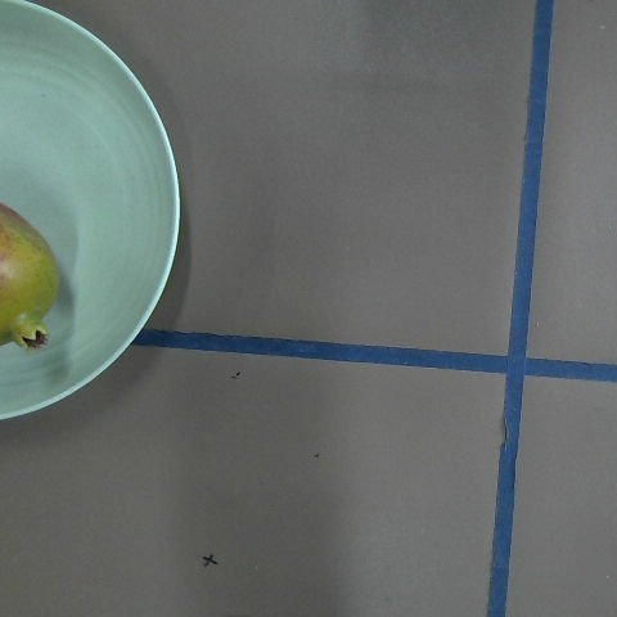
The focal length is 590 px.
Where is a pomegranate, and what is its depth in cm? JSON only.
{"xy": [1, 278], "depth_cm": 28.2}
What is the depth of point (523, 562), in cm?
34.1
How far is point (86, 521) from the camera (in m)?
0.340
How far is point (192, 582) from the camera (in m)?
0.340
